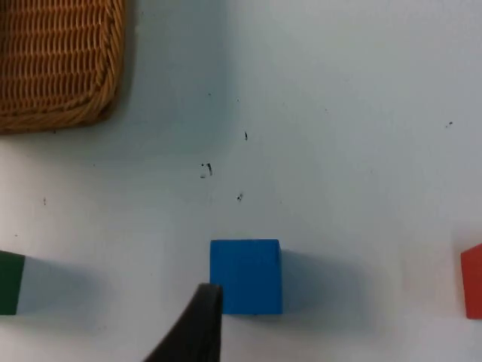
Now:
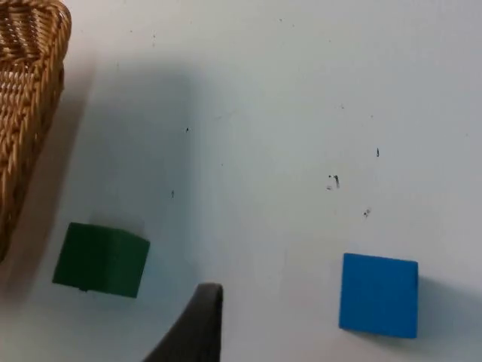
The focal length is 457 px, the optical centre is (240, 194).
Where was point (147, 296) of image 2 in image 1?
[28, 311]
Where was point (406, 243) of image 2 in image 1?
[277, 222]
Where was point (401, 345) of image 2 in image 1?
[279, 321]
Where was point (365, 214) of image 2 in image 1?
[239, 198]
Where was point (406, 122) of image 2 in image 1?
[269, 104]
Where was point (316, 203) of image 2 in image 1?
[191, 193]
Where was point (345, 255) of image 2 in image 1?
[212, 242]
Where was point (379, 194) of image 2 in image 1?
[249, 178]
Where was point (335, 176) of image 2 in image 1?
[207, 164]
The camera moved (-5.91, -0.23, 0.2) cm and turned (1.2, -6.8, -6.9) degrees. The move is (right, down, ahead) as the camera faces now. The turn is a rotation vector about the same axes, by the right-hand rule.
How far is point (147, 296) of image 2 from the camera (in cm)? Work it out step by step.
In image 1: (28, 311)
Lens distortion: small
Corrected for the turn = (28, 311) rotated by (-1.2, 6.8, 6.9) degrees = (78, 293)
Shift in x = 78 - 147 = -69 px
Pixels from centre = 78 - 240 = -162 px
Depth = (focal length * move right - pixels from centre * move ahead) / shift = (457 * (-5.91) - (-162) * 0.2) / (-69) = (-2700.87 - (-32.4)) / (-69) = -2668.47 / (-69) = 38.7 cm
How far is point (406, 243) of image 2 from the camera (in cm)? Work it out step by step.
In image 1: (277, 222)
Lens distortion: small
Corrected for the turn = (277, 222) rotated by (-1.2, 6.8, 6.9) degrees = (328, 240)
Shift in x = 328 - 406 = -78 px
Pixels from centre = 328 - 240 = 88 px
Depth = (focal length * move right - pixels from centre * move ahead) / shift = (457 * (-5.91) - 88 * 0.2) / (-78) = (-2700.87 - 17.6) / (-78) = -2718.47 / (-78) = 34.9 cm
